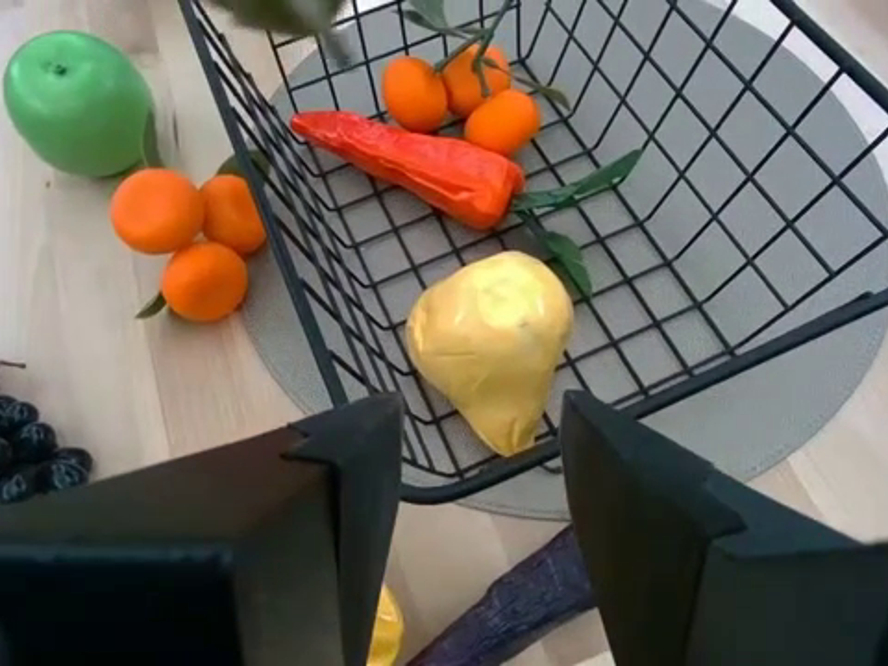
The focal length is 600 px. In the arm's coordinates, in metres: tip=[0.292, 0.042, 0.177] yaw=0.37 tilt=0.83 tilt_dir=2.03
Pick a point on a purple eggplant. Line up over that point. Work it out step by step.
Purple eggplant: at (522, 596)
Going straight down, the gripper lands at: (469, 495)
Offset right in the picture ≈ 0.018 m
Offset up in the picture ≈ -0.019 m
Picture right, in the arm's axes = (cos(yaw), sin(yaw)) = (cos(0.37), sin(0.37)) = (0.932, 0.362)
Picture up, in the arm's axes = (-sin(yaw), cos(yaw)) = (-0.362, 0.932)
Move = offset right * picture right + offset up * picture up = 0.018 * (0.932, 0.362) + (-0.019) * (-0.362, 0.932) = (0.024, -0.011) m
New position = tip + move = (0.292, 0.042) + (0.024, -0.011) = (0.316, 0.031) m
Distance to move = sqrt(0.024^2 + (-0.011)^2) = 0.026 m
Lined up before the move (within 0.02 m)? 0.026 >= 0.02, so no
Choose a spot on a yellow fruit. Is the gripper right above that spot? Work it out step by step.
Yellow fruit: at (494, 348)
Going straight down, the gripper lands at: (469, 495)
Offset right in the picture ≈ 0.012 m
Offset up in the picture ≈ 0.069 m
Picture right, in the arm's axes = (cos(yaw), sin(yaw)) = (cos(0.37), sin(0.37)) = (0.932, 0.362)
Picture up, in the arm's axes = (-sin(yaw), cos(yaw)) = (-0.362, 0.932)
Move = offset right * picture right + offset up * picture up = 0.012 * (0.932, 0.362) + 0.069 * (-0.362, 0.932) = (-0.014, 0.069) m
New position = tip + move = (0.292, 0.042) + (-0.014, 0.069) = (0.278, 0.111) m
Distance to move = sqrt((-0.014)^2 + 0.069^2) = 0.070 m
Lined up (within 0.02 m)? 0.070 >= 0.02, so no
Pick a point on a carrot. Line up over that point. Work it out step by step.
Carrot: at (409, 158)
Going straight down, the gripper lands at: (469, 495)
Offset right in the picture ≈ -0.025 m
Offset up in the picture ≈ 0.201 m
Picture right, in the arm's axes = (cos(yaw), sin(yaw)) = (cos(0.37), sin(0.37)) = (0.932, 0.362)
Picture up, in the arm's axes = (-sin(yaw), cos(yaw)) = (-0.362, 0.932)
Move = offset right * picture right + offset up * picture up = -0.025 * (0.932, 0.362) + 0.201 * (-0.362, 0.932) = (-0.096, 0.178) m
New position = tip + move = (0.292, 0.042) + (-0.096, 0.178) = (0.196, 0.220) m
Distance to move = sqrt((-0.096)^2 + 0.178^2) = 0.202 m
Lined up before the move (within 0.02 m)? 0.202 >= 0.02, so no
